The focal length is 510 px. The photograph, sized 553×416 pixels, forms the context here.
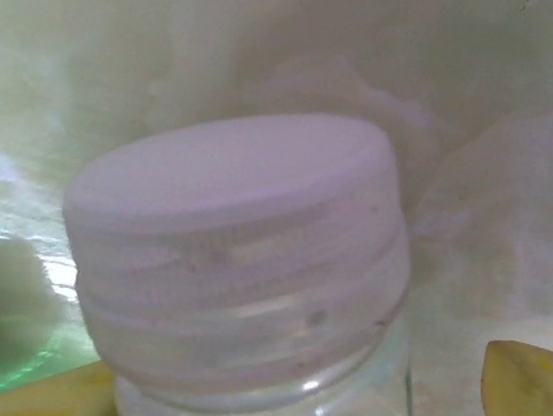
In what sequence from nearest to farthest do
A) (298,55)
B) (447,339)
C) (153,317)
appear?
(153,317) → (298,55) → (447,339)

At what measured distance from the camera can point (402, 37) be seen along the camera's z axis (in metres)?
0.08

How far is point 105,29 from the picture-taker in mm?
84

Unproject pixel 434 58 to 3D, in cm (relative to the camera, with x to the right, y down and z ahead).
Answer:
(2.7, -2.5, 8.2)

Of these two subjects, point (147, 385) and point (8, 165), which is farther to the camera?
point (8, 165)

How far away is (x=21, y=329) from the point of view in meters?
0.11

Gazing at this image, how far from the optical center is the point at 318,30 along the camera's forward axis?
0.08 meters

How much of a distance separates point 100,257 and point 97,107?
0.122 ft

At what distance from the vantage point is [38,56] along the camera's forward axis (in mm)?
86

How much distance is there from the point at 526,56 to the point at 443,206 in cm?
3.0

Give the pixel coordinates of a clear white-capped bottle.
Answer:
(241,236)

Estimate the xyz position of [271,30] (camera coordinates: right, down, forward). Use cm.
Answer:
(-0.1, -2.9, 8.2)

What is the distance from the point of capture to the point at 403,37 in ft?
0.27

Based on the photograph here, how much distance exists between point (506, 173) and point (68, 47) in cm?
7.9

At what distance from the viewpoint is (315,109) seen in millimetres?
87

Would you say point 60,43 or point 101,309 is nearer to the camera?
point 101,309

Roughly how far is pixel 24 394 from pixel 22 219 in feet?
0.11

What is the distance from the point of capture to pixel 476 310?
0.10 metres
